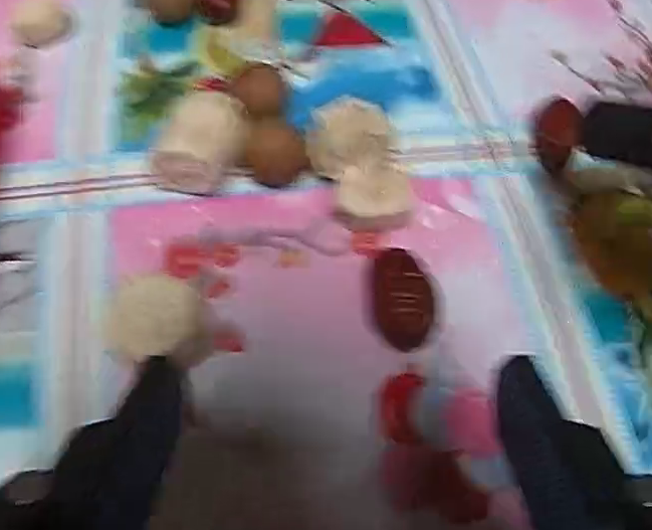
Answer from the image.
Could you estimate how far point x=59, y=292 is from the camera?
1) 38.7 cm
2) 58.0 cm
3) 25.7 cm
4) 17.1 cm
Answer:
4) 17.1 cm
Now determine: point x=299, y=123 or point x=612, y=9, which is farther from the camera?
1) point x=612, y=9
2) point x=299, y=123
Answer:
1) point x=612, y=9
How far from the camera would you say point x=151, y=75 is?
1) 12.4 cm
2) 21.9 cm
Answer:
2) 21.9 cm
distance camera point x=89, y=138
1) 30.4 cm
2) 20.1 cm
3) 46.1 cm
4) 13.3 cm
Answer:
2) 20.1 cm
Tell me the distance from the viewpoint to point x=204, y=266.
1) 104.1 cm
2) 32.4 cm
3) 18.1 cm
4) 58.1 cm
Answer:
3) 18.1 cm
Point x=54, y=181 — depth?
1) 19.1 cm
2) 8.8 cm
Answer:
1) 19.1 cm
